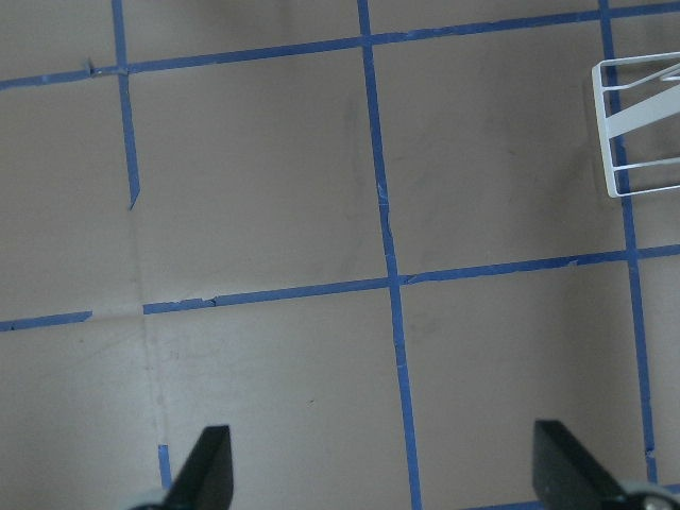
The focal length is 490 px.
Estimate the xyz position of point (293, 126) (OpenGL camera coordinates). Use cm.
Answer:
(-4.8, 12.7, -48.9)

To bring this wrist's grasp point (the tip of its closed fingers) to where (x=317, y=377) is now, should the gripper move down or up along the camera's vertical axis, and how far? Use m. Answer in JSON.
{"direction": "down", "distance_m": 0.065}

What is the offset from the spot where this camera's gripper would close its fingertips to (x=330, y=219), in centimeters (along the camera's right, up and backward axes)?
(-2.3, 9.3, -33.0)

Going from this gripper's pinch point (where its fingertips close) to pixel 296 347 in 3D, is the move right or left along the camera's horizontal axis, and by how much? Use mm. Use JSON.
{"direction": "left", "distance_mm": 57}

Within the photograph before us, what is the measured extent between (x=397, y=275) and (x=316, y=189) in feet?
0.387

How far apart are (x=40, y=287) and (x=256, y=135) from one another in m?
0.264

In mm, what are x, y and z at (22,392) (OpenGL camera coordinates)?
(-321, -138, -494)

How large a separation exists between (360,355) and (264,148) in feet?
0.745

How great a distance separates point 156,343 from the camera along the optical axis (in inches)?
19.41

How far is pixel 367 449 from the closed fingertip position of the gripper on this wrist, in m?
0.361

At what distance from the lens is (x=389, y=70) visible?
48.8cm

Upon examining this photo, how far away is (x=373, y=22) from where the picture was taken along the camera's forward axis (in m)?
0.487

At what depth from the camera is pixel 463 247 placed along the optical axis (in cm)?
49.0

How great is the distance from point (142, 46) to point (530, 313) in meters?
0.467

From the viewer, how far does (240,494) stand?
0.495 metres

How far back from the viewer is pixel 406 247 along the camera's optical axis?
490mm

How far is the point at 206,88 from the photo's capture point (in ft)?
1.604

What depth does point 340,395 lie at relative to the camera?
0.493 metres

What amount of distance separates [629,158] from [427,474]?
0.372 metres

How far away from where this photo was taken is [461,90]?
1.601 ft

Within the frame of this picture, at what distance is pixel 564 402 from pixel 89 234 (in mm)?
502

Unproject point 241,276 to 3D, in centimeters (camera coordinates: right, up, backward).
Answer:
(-10.0, -2.2, -49.2)
